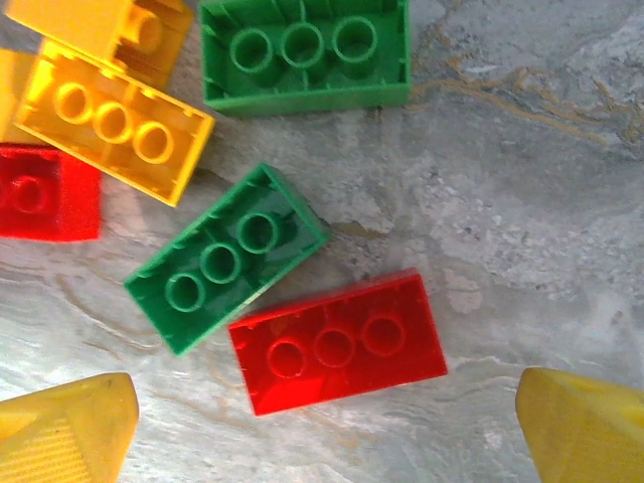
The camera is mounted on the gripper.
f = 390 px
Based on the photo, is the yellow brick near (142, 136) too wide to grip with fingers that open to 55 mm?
no
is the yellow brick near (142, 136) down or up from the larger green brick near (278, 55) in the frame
down
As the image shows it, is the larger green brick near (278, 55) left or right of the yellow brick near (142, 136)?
right
